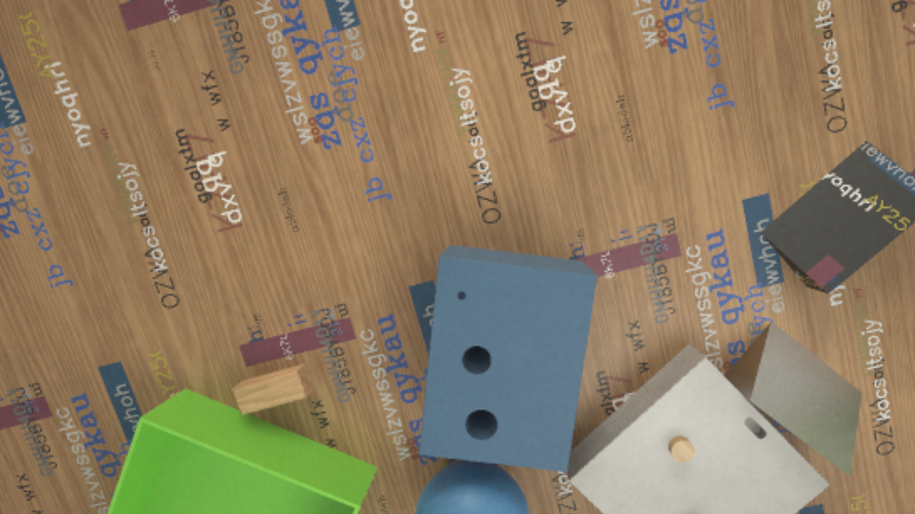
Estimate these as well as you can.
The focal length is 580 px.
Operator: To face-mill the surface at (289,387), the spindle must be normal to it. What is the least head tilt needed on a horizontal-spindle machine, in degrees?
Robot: 89
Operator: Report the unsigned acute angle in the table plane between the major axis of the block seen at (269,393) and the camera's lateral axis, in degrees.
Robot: 16
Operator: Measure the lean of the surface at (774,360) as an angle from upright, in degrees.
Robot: 48
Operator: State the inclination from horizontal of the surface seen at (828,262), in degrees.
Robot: 27
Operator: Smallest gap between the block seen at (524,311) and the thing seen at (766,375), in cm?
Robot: 11
